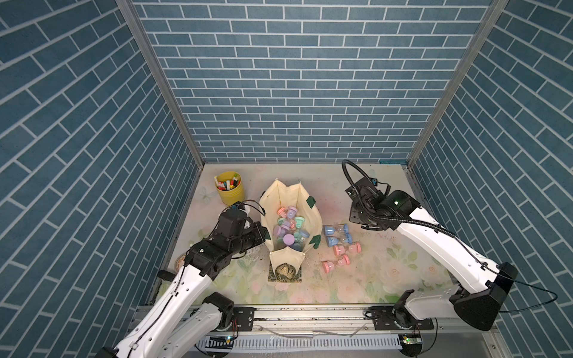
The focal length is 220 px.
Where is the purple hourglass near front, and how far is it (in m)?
(277, 230), 0.874 m
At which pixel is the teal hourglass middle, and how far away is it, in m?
(299, 220), 0.918 m
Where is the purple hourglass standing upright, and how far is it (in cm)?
(288, 239), 83.7 cm
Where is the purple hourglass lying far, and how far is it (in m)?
(292, 210), 0.946 m
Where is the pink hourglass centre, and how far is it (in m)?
(281, 211), 0.961 m
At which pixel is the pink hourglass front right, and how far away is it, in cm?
(354, 247), 89.5 cm
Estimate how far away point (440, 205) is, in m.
1.020
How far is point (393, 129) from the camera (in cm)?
110.6
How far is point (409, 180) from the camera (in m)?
1.181
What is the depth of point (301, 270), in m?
0.858
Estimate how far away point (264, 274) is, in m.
0.852
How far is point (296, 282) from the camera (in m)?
0.827
